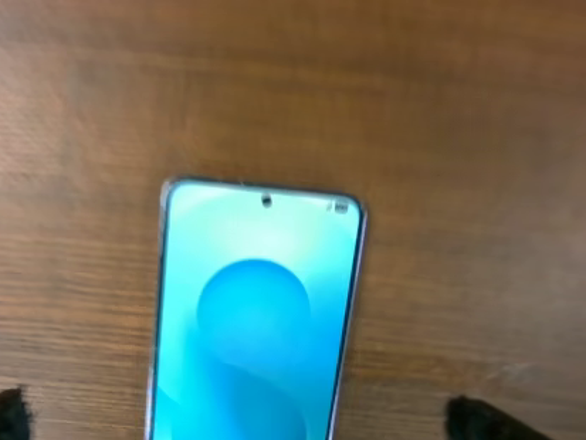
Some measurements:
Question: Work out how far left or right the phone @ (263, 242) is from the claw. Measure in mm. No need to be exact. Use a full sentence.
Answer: The lateral offset of the phone @ (263, 242) from the gripper fingertips is 6 mm to the right.

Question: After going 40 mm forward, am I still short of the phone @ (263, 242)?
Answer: Yes.

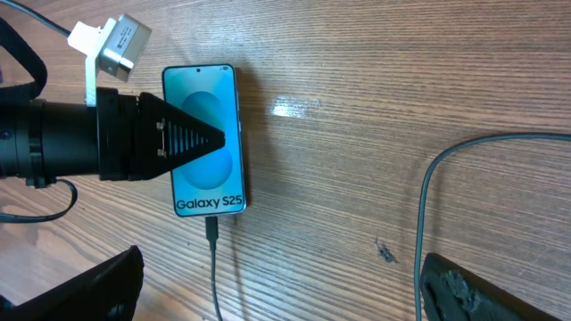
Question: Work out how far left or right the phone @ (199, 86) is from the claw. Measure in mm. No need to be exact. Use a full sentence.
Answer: The lateral offset of the phone @ (199, 86) from the gripper fingertips is 77 mm to the left.

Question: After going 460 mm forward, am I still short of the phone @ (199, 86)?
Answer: No.

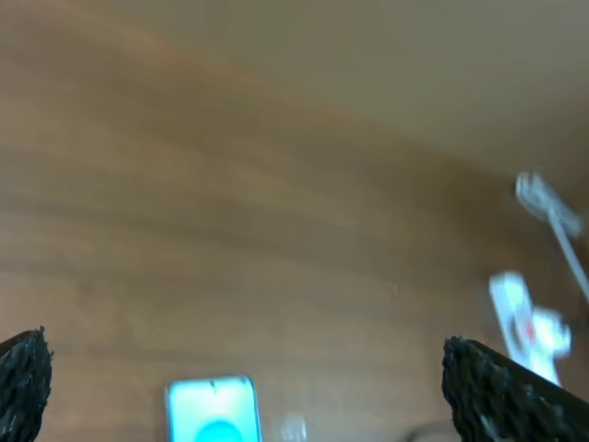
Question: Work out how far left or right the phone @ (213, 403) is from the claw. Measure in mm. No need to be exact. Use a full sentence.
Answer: The lateral offset of the phone @ (213, 403) from the gripper fingertips is 30 mm to the left.

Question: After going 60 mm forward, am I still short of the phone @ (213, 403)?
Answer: Yes.

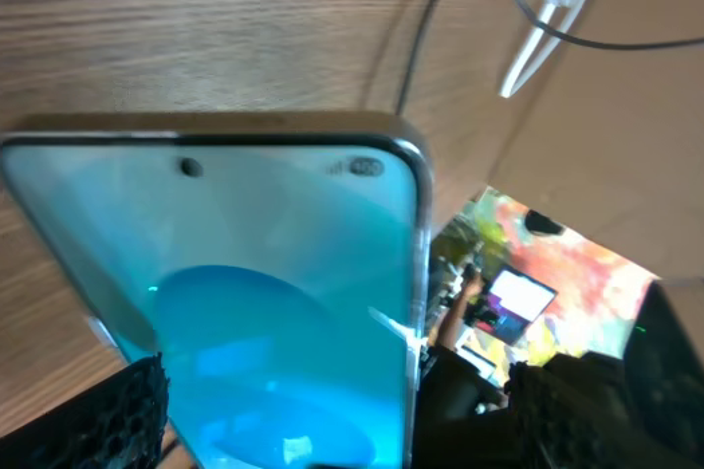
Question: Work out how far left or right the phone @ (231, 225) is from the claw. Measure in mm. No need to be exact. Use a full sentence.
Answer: The lateral offset of the phone @ (231, 225) from the gripper fingertips is 19 mm to the left.

